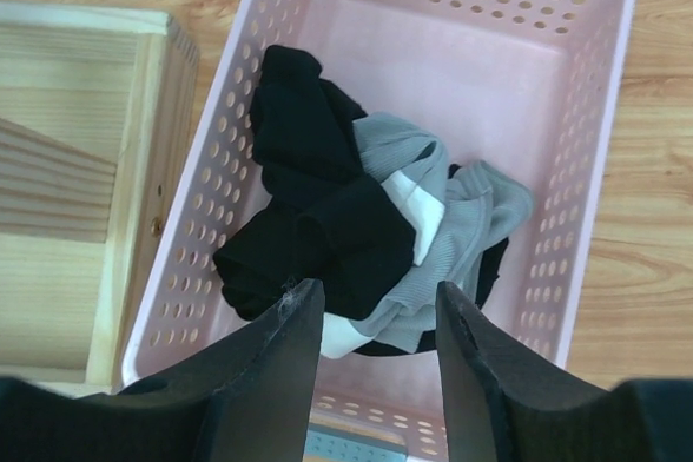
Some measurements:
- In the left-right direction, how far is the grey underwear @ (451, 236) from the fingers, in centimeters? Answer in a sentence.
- Compared with the fingertips, the grey underwear @ (451, 236) sits off to the side by 3.4 cm to the right.
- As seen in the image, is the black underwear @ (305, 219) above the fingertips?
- Yes.
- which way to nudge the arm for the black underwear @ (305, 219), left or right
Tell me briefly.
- The black underwear @ (305, 219) is positioned to the gripper's left.
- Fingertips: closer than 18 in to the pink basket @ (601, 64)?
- Yes.
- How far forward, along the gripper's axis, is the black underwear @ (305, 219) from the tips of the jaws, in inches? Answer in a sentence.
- The axial distance from the jaws to the black underwear @ (305, 219) is 3.1 in.
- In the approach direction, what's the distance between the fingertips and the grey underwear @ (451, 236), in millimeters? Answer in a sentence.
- The remaining forward travel before the fingers are even with the grey underwear @ (451, 236) is 95 mm.
